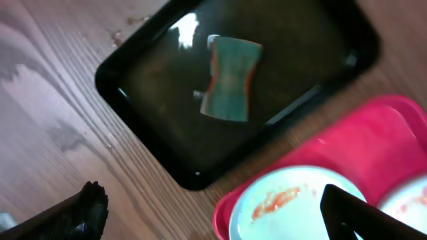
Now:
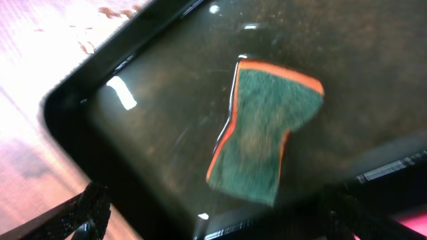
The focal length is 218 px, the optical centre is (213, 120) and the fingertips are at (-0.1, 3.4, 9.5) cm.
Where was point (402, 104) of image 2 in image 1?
[307, 55]
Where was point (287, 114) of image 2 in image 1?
[244, 61]
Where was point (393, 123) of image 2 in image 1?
[305, 67]
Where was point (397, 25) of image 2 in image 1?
[292, 10]
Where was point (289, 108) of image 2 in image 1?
[245, 57]
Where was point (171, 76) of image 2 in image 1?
[173, 56]
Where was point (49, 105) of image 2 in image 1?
[100, 72]
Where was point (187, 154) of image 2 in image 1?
[187, 107]
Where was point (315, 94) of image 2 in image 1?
[258, 48]
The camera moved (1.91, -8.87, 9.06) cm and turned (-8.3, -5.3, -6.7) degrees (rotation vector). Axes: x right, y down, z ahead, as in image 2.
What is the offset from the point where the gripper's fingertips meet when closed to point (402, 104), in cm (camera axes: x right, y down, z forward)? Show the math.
Same point in image 1: (307, 55)
Lens distortion: small
With the camera's turn undone = (307, 55) rotated by (8.3, 5.3, 6.7) degrees = (348, 29)
Parallax in y = 29 - 104 = -75 px
Pixels from centre = 29 - 120 = -91 px
Depth = (focal length * move down - pixels from centre * move ahead) / parallax = (218 * (-8.87) - (-91) * 9.06) / (-75) = (-1933.66 - (-824.46)) / (-75) = -1109.2 / (-75) = 14.8 cm
Right of the camera: about 13.1 cm
Down from the camera: about -1.1 cm
From the fingertips = (right, down, depth) - fingertips = (13.1, -1.1, 14.8) - (-0.1, 3.4, 9.5) = (13.2, -4.5, 5.3) cm
Between the fingers? no
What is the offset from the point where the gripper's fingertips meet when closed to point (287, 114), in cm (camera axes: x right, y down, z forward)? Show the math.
Same point in image 1: (244, 61)
Lens distortion: small
With the camera's turn undone = (244, 61) rotated by (8.3, 5.3, 6.7) degrees = (276, 30)
Parallax in y = 30 - 114 = -84 px
Pixels from centre = 30 - 120 = -90 px
Depth = (focal length * move down - pixels from centre * move ahead) / parallax = (218 * (-8.87) - (-90) * 9.06) / (-84) = (-1933.66 - (-815.4)) / (-84) = -1118.26 / (-84) = 13.3 cm
Right of the camera = (x - centre x) * depth / focal length = (287 - 213) * 13.3 / 218 = 4.5 cm
Down from the camera = (y - centre y) * depth / focal length = (114 - 120) * 13.3 / 218 = -0.4 cm
From the fingertips = (right, down, depth) - fingertips = (4.5, -0.4, 13.3) - (-0.1, 3.4, 9.5) = (4.6, -3.8, 3.8) cm
Between the fingers? no
